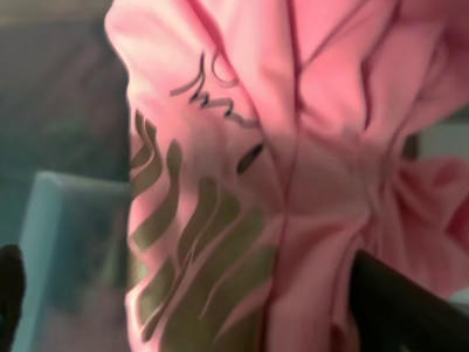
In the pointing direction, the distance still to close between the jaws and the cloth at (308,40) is 0.034 m.
